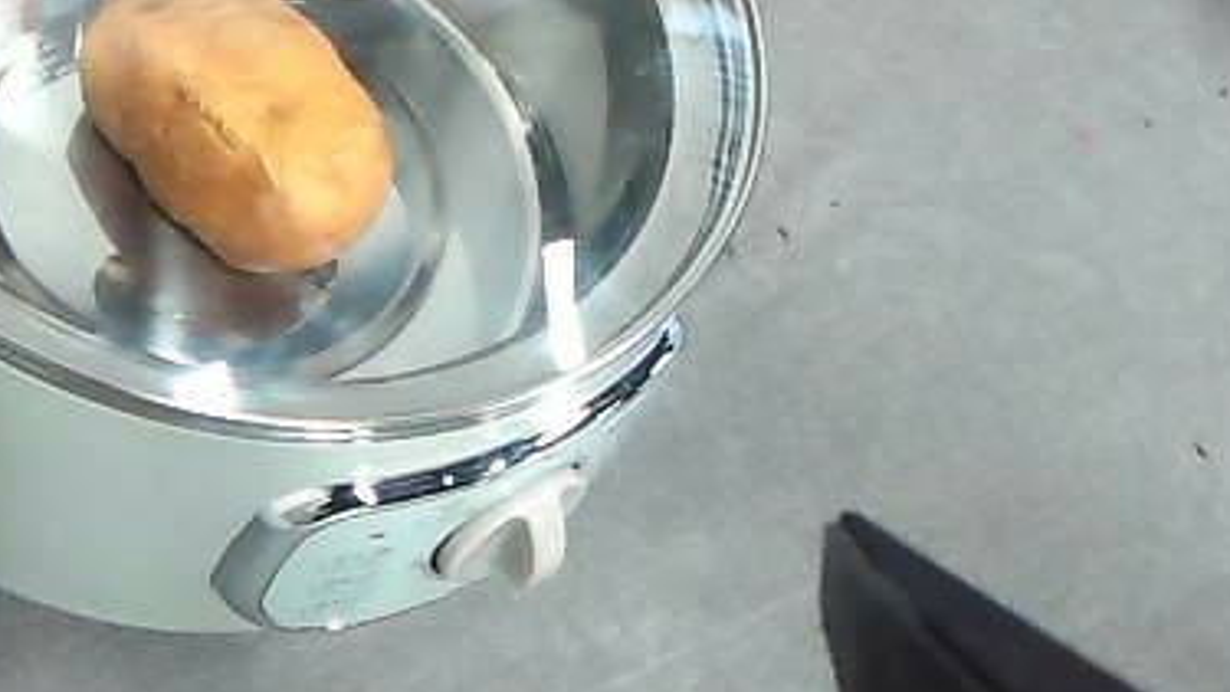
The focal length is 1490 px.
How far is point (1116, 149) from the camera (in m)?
0.610
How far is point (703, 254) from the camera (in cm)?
33.8
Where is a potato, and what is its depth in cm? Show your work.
Pixel: (247, 132)
Edge pixels: (149, 188), (329, 45)
Size in pixels = √((329 - 149)² + (188 - 45)²) = 230 px
True size ≈ 5.9 cm
Depth = focal length × true size / size in pixels = 1490 × 5.9 / 230 = 38.2 cm
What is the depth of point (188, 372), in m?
0.281
